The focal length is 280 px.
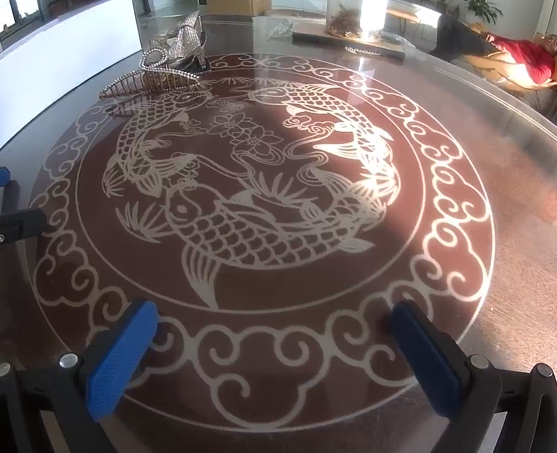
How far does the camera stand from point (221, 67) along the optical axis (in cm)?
25.9

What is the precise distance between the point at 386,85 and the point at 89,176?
284 millimetres

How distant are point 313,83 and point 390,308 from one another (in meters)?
0.211

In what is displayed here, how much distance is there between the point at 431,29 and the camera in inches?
66.91

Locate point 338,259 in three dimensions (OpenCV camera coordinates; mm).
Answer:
(29, 16, 132)

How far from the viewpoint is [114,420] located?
82 mm

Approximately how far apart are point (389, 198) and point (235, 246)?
9.3cm

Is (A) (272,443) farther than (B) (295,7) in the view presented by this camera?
No

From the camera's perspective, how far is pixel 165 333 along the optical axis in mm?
109

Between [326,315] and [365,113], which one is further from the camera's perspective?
[365,113]

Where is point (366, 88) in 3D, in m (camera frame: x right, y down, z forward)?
(0.086, -0.134, 0.236)

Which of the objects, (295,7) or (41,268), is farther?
(295,7)

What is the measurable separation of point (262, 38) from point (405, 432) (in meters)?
0.430

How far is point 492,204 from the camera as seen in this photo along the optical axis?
0.512 feet

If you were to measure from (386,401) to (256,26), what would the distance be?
0.493m

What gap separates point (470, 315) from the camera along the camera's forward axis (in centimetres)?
11.2

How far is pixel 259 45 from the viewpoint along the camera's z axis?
30.4cm

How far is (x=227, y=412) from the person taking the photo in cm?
9.1

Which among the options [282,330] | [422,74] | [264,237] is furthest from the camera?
[422,74]

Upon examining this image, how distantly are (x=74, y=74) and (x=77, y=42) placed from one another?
0.046 m

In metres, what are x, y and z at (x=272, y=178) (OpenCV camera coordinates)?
(-0.004, -0.028, 0.162)

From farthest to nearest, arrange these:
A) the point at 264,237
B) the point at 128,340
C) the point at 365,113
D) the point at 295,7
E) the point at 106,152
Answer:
the point at 295,7 > the point at 365,113 > the point at 106,152 > the point at 264,237 > the point at 128,340

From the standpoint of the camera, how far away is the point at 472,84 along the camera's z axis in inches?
11.37
